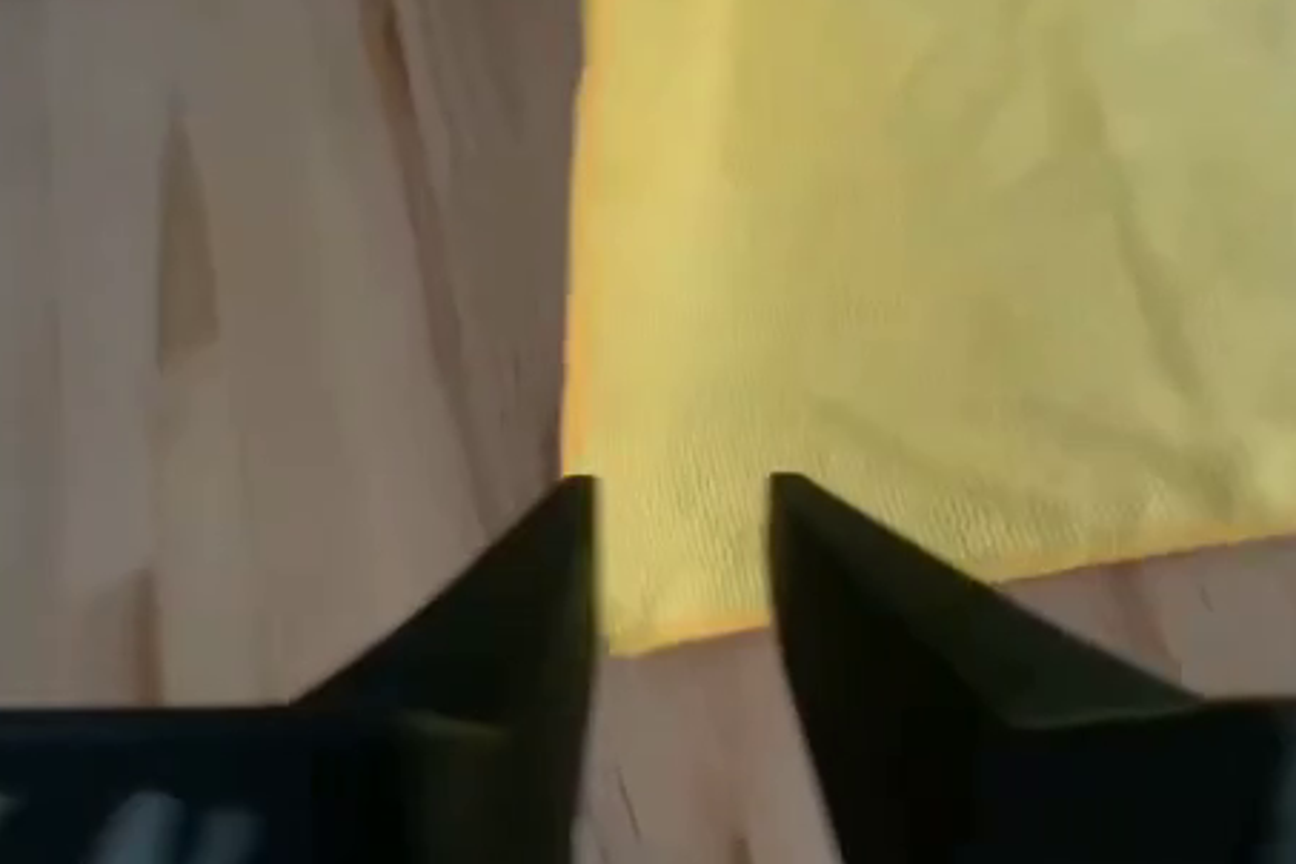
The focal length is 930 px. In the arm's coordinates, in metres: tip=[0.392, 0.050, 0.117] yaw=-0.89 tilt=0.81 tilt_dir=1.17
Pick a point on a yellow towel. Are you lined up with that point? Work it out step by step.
Yellow towel: at (1039, 161)
Going straight down, the gripper lands at: (886, 591)
Gap right in the picture ≈ 0.046 m
Gap up in the picture ≈ 0.098 m
Picture right, in the arm's axes = (cos(yaw), sin(yaw)) = (cos(-0.89), sin(-0.89)) = (0.629, -0.777)
Picture up, in the arm's axes = (-sin(yaw), cos(yaw)) = (0.777, 0.629)
Move = gap right × picture right + gap up × picture up = 0.046 × (0.629, -0.777) + 0.098 × (0.777, 0.629) = (0.105, 0.026) m
New position = tip + move = (0.392, 0.050) + (0.105, 0.026) = (0.497, 0.076) m
Distance to move = √(0.105² + 0.026²) = 0.108 m
Lined up (within 0.02 m)? 0.108 ≥ 0.02, so no
